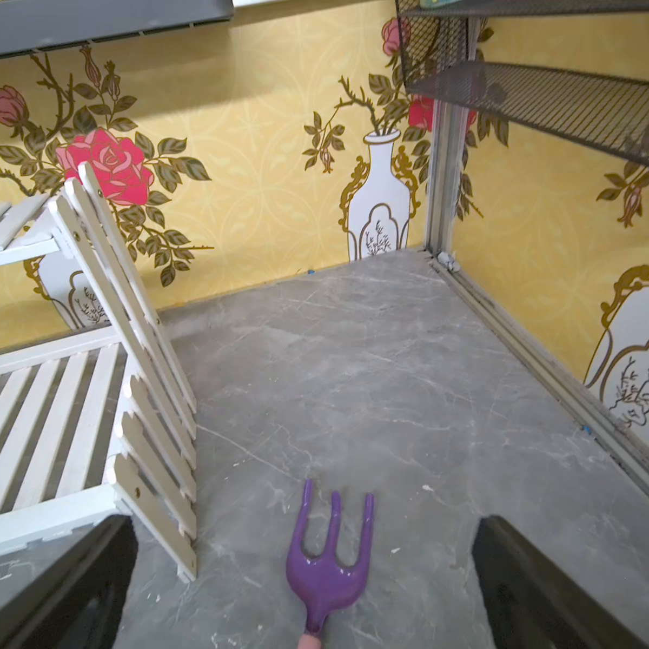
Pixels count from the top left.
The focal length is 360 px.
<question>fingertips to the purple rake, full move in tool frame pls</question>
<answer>The purple rake is 2.4 centimeters right, 23.0 centimeters down and 12.2 centimeters forward.</answer>
